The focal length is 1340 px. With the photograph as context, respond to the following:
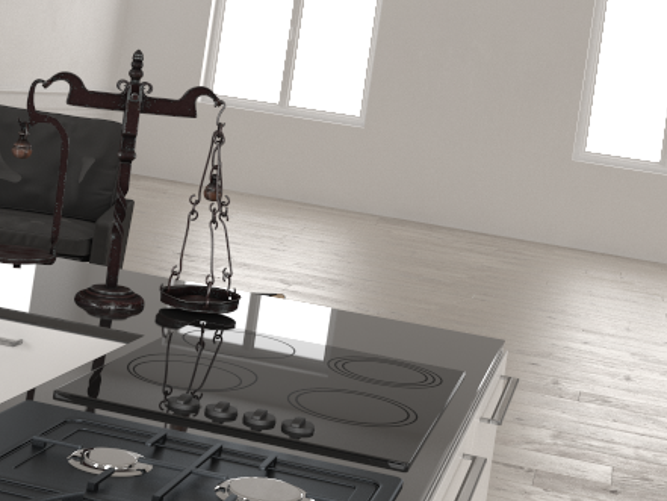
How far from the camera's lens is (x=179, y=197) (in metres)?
12.2

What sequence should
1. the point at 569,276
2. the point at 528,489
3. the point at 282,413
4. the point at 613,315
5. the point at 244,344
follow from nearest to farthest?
the point at 282,413, the point at 244,344, the point at 528,489, the point at 613,315, the point at 569,276

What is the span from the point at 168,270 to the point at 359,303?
120 centimetres

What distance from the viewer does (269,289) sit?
8.18m

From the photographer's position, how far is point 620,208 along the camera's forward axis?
501 inches

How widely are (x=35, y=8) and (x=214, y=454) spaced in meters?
10.4

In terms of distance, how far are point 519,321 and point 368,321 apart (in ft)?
18.6

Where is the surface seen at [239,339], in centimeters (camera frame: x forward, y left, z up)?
(240, 16, -15)

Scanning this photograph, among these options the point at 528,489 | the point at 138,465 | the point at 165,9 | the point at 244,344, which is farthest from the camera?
the point at 165,9

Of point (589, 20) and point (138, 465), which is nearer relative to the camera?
point (138, 465)

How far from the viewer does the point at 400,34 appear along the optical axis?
13000mm

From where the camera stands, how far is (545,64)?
12.7m

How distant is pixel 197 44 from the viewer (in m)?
13.5

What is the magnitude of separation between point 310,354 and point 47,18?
10.0 metres

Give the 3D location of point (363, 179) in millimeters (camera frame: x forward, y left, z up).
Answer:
(13228, -299, 703)

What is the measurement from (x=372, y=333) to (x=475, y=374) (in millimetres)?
296

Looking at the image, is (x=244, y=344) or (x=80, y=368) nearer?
(x=80, y=368)

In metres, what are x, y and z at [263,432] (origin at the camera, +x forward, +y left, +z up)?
(1.86, 0.09, -0.24)

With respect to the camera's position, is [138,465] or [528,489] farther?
[528,489]

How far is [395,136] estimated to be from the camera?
1312cm

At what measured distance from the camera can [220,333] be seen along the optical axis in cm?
243

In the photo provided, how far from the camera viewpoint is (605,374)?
7132mm

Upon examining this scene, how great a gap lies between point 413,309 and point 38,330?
592cm
